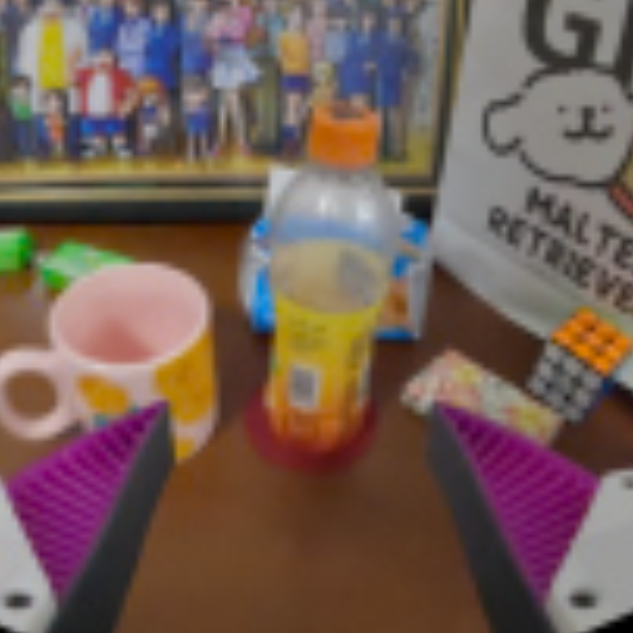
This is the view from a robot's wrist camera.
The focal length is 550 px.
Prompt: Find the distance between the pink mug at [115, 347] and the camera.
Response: 0.352 metres

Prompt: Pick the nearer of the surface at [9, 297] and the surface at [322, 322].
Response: the surface at [322, 322]

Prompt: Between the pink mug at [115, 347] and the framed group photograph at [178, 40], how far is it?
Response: 0.290 metres

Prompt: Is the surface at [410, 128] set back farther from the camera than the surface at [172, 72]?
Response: yes

